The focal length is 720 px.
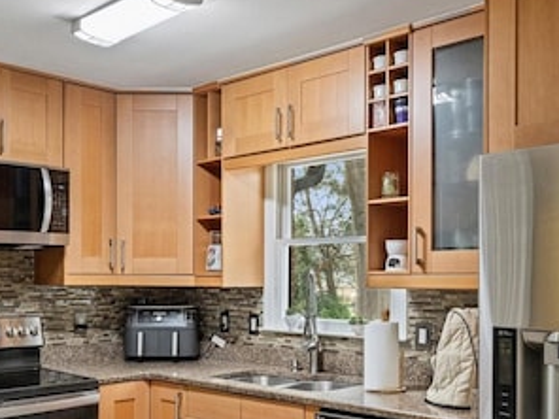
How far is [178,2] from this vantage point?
250 cm

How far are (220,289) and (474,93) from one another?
1919 millimetres

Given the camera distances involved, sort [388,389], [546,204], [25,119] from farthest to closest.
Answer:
[25,119], [388,389], [546,204]

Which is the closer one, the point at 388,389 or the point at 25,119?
the point at 388,389

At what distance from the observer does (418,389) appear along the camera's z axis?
2.91m

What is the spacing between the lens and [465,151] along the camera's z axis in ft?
8.83

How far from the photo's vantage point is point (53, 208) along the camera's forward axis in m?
3.47

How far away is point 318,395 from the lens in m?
2.71

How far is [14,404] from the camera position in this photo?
2.90 meters

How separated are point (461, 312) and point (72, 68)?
2.13 meters

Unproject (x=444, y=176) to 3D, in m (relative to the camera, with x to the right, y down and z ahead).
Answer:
(0.62, -0.12, 2.74)

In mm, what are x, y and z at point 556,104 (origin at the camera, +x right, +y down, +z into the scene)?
(825, -307, 2214)

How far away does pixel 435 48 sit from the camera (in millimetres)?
2814

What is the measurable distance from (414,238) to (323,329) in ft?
3.01

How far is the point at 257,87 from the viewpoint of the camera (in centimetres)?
350

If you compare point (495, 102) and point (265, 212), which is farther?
point (265, 212)

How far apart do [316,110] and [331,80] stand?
143 mm

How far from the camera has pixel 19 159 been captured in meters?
3.44

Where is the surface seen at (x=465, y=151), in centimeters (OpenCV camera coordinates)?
(68, -21, 269)

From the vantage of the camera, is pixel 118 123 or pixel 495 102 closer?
pixel 495 102

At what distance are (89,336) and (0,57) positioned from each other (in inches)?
60.1

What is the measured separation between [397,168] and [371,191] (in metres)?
0.17

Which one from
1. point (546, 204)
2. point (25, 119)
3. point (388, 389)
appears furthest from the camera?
point (25, 119)
